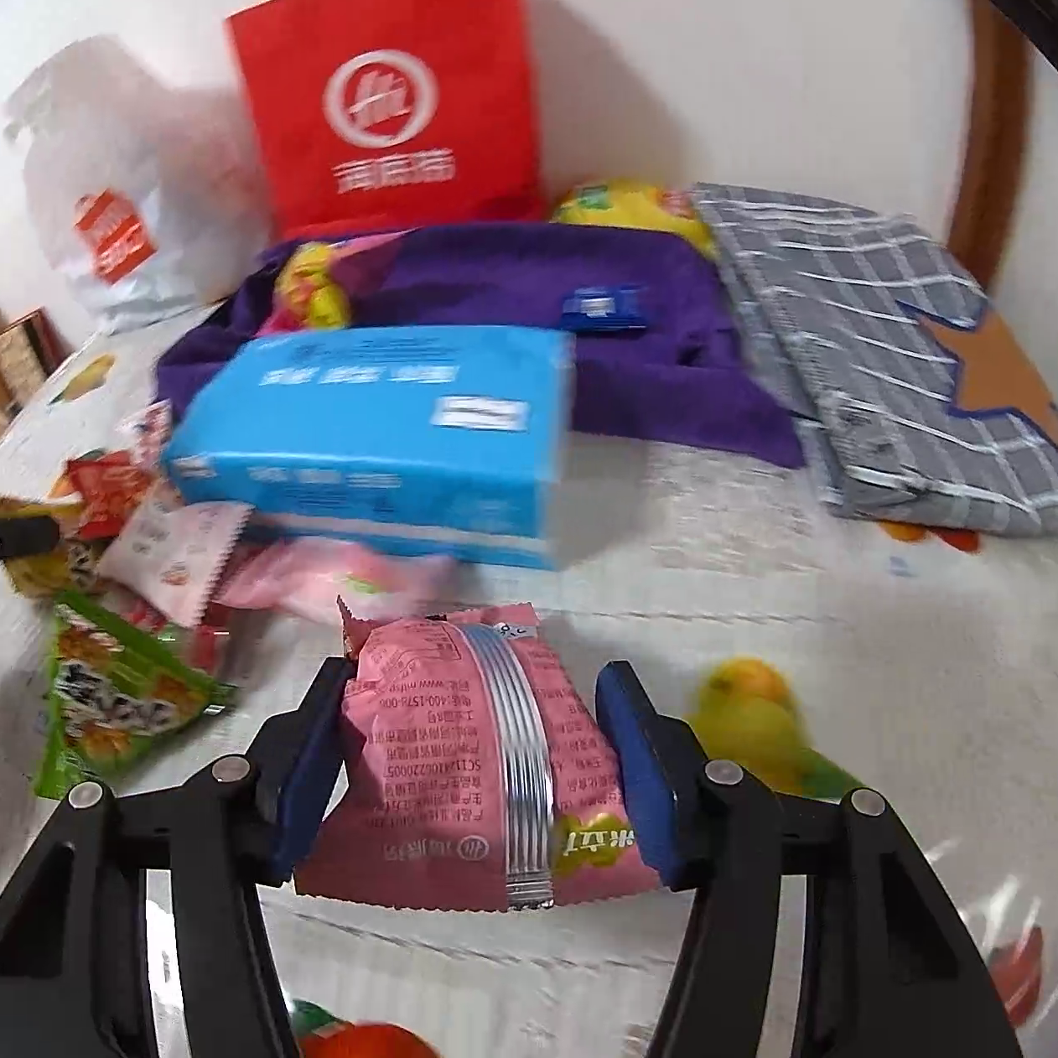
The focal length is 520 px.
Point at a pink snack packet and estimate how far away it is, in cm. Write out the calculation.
Position in the image: (301, 575)
Edge pixels: (327, 624), (340, 540)
Span in the image = sqrt((340 - 327)^2 + (624 - 540)^2) = 85 px
Real span ≈ 3.2 cm
Distance from the camera = focal length * real span / span in the image = 520 * 3.2 / 85 = 19.6 cm
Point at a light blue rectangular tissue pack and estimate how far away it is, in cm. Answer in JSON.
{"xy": [390, 438], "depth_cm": 16.0}
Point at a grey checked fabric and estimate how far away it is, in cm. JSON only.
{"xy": [818, 276], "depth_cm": 28.2}
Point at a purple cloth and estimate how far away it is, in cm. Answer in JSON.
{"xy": [669, 382], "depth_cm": 20.8}
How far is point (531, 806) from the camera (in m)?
0.084
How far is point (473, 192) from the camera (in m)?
0.329
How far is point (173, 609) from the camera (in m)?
0.163
